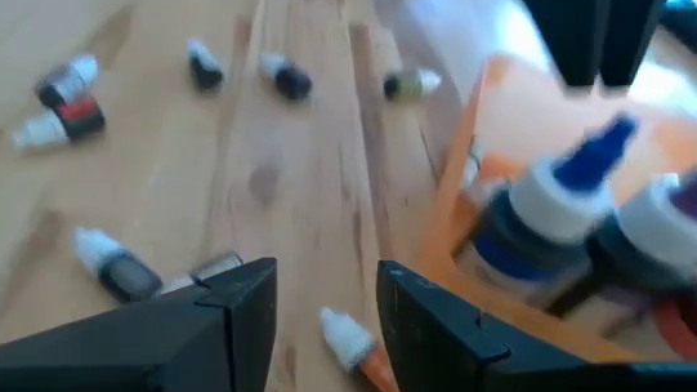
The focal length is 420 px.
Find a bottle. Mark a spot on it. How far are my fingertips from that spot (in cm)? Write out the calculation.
Where the fingertips would meet: pixel (334, 276), depth ≈ 10.9 cm
Bottle: pixel (523, 254), depth ≈ 13.9 cm
Ahead = object depth - fingertip depth = 13.9 - 10.9 = 3.0 cm
Right of the fingertips ≈ 6.6 cm
Down from the fingertips ≈ -0.2 cm
Total distance = sqrt(ahead^2 + right^2 + down^2) = sqrt(3.0^2 + 6.6^2 + (-0.2)^2) = 7.3 cm
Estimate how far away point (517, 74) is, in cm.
25.1
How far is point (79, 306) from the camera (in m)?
0.179
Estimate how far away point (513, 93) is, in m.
0.259
